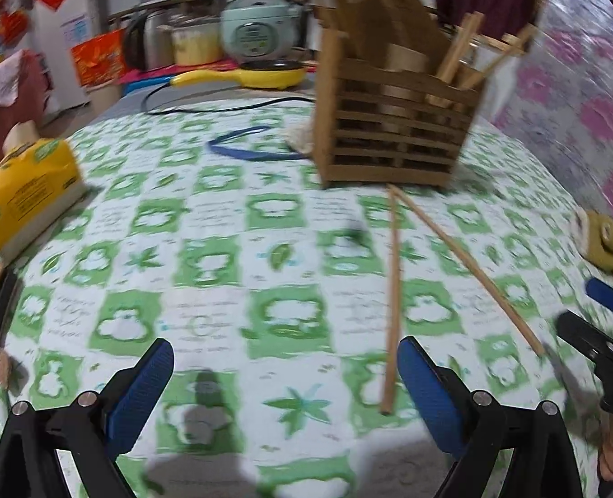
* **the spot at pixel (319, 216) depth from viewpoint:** 216 millimeters
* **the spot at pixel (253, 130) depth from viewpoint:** 318 millimeters
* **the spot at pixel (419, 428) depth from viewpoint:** 114 millimeters
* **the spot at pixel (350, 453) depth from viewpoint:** 104 millimeters
